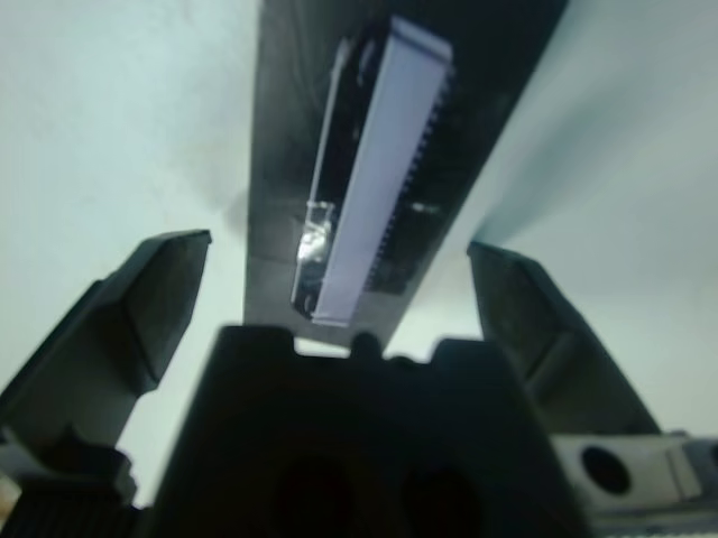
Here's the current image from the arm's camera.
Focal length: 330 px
**Question:** distance camera the spot at pixel column 450, row 113
Roughly is fine.
**Answer:** Approx. 3 inches

**Question:** Straight-line distance, the spot at pixel column 24, row 120 to the spot at pixel column 324, row 249? Roughly is fine.
**Answer:** Approx. 5 inches

**Question:** Would the spot at pixel column 622, row 269 be more than 2 inches from the camera in this shot?
**Answer:** Yes

**Question:** Would you say the spot at pixel column 324, row 249 sits under 2 inches away from the camera?
**Answer:** No

**Question:** what depth is the spot at pixel column 24, row 120 at
Roughly is fine.
**Answer:** Approx. 4 inches

**Question:** Quick one: depth of the spot at pixel column 337, row 148? Roughly is fine.
**Answer:** Approx. 3 inches

**Question:** Where along the depth axis is the spot at pixel column 221, row 46, counting from the camera? Roughly is fine.
**Answer:** Approx. 4 inches

